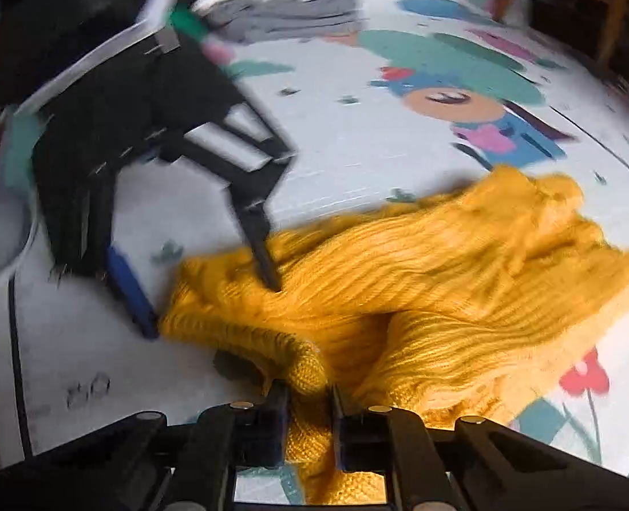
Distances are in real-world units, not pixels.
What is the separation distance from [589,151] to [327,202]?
426mm

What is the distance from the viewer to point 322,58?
0.593 meters

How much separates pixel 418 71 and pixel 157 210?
0.468 m

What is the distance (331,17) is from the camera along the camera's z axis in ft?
2.072

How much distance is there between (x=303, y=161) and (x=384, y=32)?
0.513 metres

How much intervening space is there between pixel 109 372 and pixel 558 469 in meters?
0.225

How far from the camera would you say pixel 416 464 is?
68mm

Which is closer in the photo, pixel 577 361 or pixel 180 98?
pixel 180 98

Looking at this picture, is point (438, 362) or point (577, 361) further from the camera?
point (577, 361)

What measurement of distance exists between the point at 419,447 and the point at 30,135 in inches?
18.22

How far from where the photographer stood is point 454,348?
210mm

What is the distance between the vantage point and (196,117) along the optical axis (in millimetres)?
172

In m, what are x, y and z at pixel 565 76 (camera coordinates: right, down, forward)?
(0.548, -0.405, 0.760)

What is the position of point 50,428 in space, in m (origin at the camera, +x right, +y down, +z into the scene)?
(-0.145, 0.091, 0.185)

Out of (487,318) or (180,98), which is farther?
(487,318)

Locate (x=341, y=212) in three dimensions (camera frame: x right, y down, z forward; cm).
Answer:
(2.2, -3.5, 34.4)

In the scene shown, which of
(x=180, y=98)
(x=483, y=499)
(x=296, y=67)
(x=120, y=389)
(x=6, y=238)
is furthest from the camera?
(x=296, y=67)

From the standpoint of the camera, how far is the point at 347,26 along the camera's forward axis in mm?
660

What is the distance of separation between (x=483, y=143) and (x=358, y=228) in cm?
29.0

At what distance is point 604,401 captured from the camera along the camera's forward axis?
23.7 centimetres

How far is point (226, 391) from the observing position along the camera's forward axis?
0.218 meters

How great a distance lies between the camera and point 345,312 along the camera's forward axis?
235 millimetres

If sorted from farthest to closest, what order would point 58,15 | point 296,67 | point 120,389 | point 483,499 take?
point 296,67 > point 120,389 > point 58,15 > point 483,499
